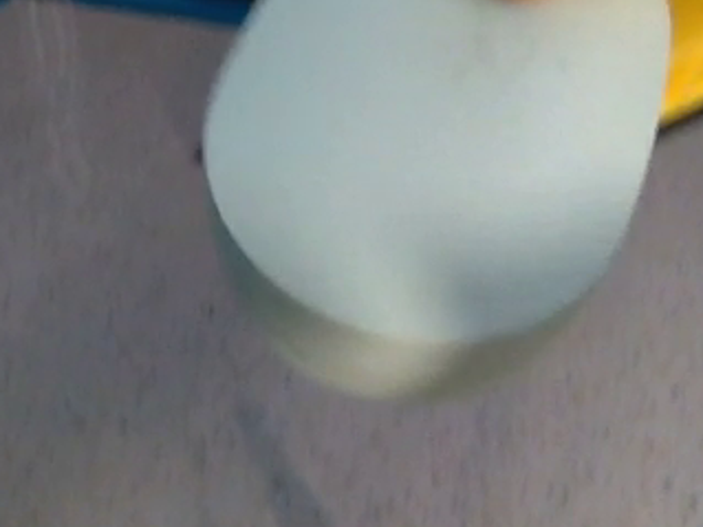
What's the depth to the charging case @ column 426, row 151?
74 mm from the camera.

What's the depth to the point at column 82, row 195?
475 mm from the camera.

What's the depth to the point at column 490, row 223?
72 mm from the camera.

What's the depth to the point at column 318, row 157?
73 mm from the camera.

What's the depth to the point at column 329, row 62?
77 mm from the camera.

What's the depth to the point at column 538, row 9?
81 mm from the camera.

